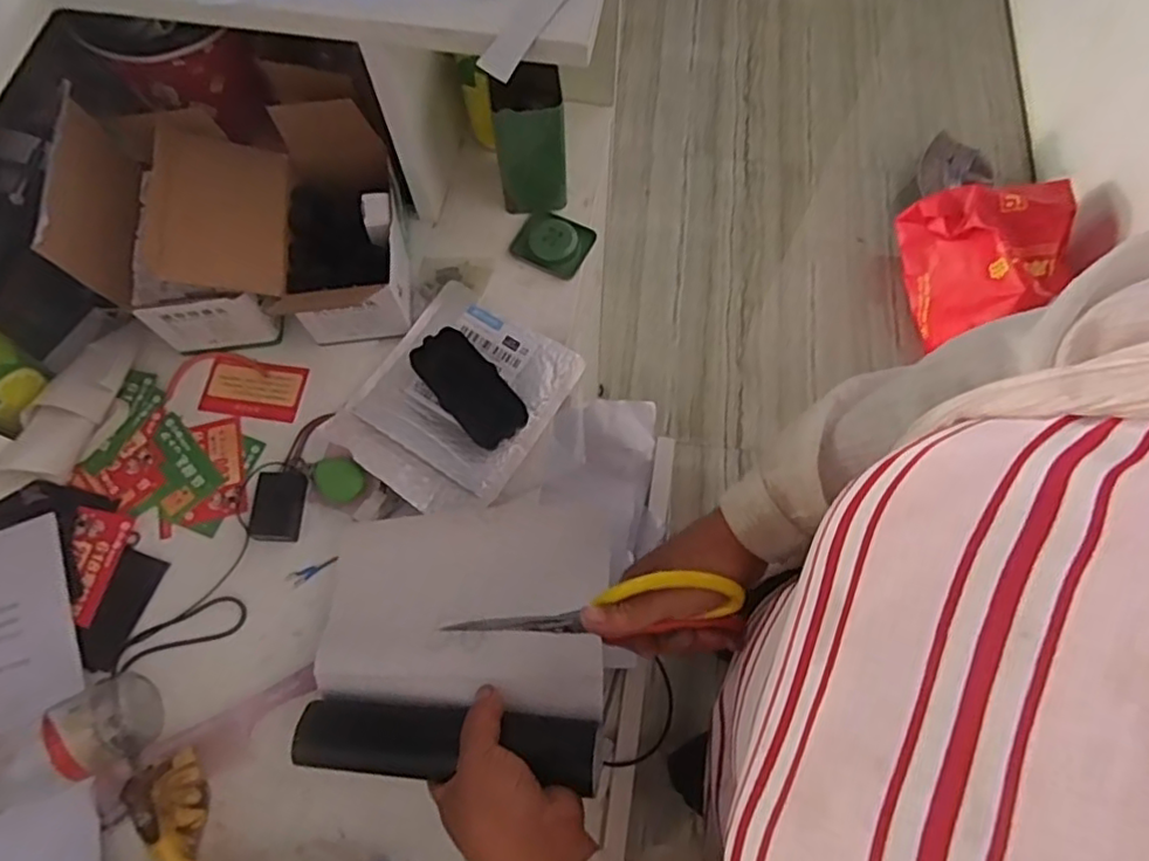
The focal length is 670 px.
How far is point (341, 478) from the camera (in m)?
0.563
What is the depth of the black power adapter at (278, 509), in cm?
55.4
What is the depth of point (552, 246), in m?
0.640
